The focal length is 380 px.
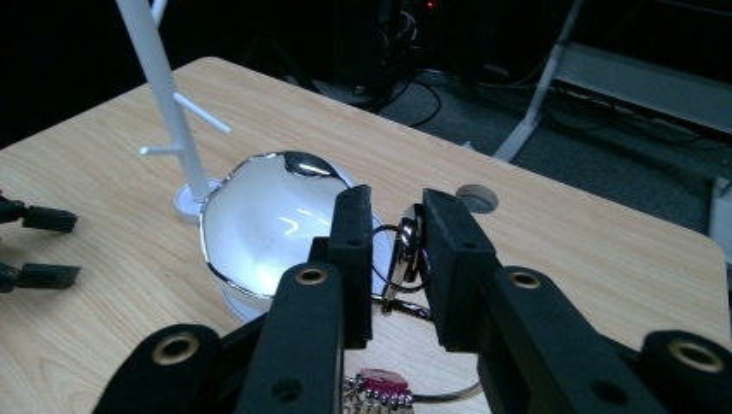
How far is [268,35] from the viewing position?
1.468 meters

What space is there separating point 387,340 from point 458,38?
5.468 feet

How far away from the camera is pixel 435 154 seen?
0.492 meters

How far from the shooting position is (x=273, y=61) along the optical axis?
1.583 m

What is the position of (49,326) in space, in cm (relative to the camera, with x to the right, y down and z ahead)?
(-27.0, 10.3, 31.8)

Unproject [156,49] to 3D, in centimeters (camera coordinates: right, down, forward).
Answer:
(-16.4, -12.4, 29.2)

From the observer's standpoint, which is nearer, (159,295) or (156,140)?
(159,295)

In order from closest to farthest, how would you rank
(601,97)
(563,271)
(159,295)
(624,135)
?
(159,295) < (563,271) < (624,135) < (601,97)

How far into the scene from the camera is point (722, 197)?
1.359 metres

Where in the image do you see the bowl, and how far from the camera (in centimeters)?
(268,218), 30.5 centimeters

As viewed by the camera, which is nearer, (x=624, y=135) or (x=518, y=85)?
(x=624, y=135)

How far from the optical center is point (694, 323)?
1.096 ft

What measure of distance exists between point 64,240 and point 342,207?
416 mm

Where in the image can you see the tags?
[377,397]

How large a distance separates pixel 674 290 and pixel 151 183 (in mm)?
566

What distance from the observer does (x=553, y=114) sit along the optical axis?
1.765 metres

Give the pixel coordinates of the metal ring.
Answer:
(406, 254)

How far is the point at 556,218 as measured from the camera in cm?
41.9

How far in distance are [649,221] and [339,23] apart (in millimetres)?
1344

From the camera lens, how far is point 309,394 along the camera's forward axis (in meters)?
0.047
